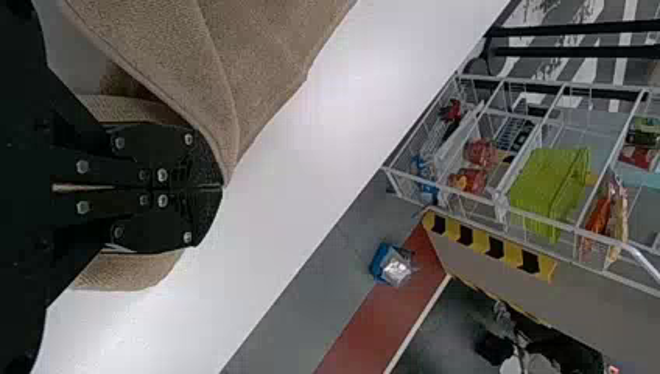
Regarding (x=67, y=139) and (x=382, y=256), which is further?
(x=382, y=256)

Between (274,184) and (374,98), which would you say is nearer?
(274,184)

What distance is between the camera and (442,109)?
6.115 ft

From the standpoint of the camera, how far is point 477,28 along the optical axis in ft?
1.944

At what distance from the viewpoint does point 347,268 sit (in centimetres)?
190.3

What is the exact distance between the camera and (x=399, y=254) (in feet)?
6.614

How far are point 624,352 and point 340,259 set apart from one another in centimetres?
171.0

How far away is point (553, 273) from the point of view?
1790 mm

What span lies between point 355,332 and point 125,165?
7.400 feet

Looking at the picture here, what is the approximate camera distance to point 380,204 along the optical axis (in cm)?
193.7

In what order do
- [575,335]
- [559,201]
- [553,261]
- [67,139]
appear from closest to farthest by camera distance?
1. [67,139]
2. [559,201]
3. [553,261]
4. [575,335]

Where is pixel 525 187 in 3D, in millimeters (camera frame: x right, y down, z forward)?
(763, 9, 1347)

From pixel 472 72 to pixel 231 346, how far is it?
2204 millimetres

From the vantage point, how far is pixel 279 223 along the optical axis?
0.415 meters

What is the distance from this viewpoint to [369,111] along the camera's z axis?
1.532 ft

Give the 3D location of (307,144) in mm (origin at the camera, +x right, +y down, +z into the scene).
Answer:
(-34, -50, 411)

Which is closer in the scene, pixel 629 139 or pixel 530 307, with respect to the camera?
pixel 629 139

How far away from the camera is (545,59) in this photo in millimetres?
3011

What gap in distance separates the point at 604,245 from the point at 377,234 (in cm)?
108.9

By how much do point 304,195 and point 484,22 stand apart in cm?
46.6

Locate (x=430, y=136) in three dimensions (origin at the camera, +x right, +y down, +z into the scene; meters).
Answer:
(0.530, -0.274, 1.880)

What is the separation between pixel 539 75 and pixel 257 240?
3.407m

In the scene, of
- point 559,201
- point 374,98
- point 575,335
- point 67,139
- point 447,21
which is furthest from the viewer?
point 575,335
